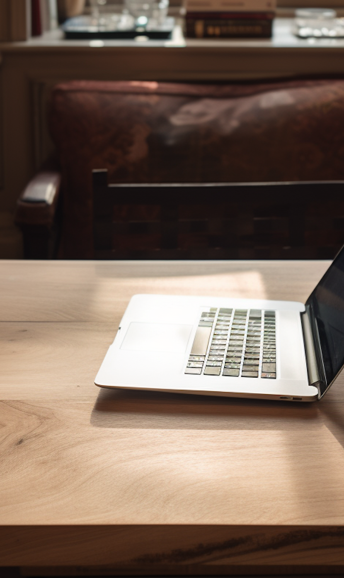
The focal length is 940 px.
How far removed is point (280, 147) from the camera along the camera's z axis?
2.45 m

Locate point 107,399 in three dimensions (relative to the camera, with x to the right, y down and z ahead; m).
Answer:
(-0.07, 0.13, 1.09)

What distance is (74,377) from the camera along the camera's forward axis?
1151 mm

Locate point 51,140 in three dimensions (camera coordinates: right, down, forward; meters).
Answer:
(-0.35, -0.43, 2.67)

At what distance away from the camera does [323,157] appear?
2453 millimetres

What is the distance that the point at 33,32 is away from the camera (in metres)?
2.77

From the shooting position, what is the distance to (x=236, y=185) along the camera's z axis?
173 centimetres

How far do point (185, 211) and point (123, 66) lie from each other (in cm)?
46

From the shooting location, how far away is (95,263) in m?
1.59

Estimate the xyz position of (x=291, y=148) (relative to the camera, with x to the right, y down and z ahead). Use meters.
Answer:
(0.32, -0.37, 2.45)

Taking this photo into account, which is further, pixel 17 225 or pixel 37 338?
pixel 17 225

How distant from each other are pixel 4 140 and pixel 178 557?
207 cm

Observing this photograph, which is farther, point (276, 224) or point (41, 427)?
point (276, 224)

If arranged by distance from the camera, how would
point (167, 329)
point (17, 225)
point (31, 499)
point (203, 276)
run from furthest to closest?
1. point (17, 225)
2. point (203, 276)
3. point (167, 329)
4. point (31, 499)

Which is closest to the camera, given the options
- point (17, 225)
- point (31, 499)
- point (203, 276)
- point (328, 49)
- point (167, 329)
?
point (31, 499)

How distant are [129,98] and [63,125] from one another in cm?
19

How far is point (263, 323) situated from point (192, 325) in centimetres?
10

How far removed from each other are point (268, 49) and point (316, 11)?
396mm

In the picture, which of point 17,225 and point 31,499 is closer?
point 31,499

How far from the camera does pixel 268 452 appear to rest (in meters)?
0.98

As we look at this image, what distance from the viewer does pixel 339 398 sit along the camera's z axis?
1106 mm

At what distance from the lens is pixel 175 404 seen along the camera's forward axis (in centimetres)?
109

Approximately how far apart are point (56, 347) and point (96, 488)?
358 millimetres
